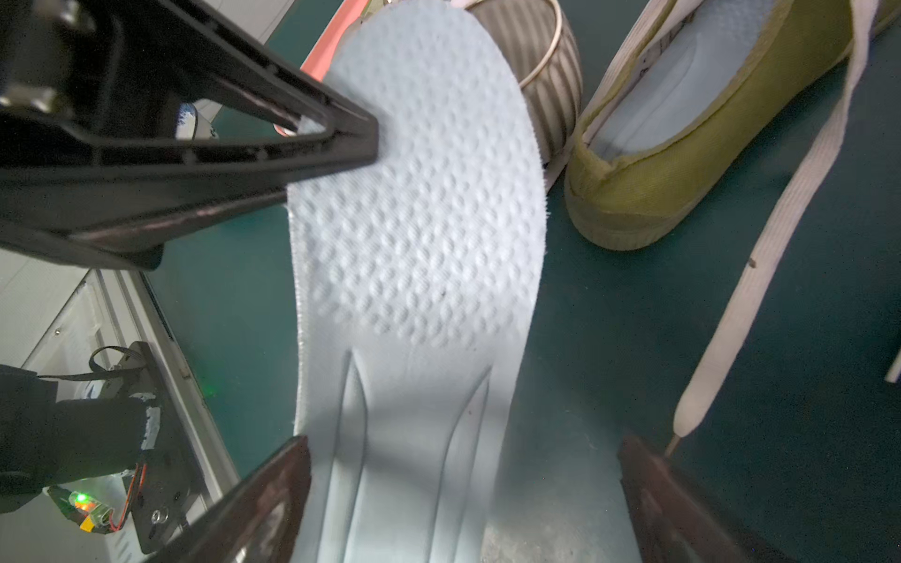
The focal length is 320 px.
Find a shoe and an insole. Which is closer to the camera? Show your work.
Shoe: pixel (711, 65), depth ≈ 18.0 cm
Insole: pixel (417, 233), depth ≈ 10.0 cm
Compare the depths: 10.0 < 18.0
Answer: insole
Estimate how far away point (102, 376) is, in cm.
31.6
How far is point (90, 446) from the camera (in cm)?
25.8
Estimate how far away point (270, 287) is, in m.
0.319
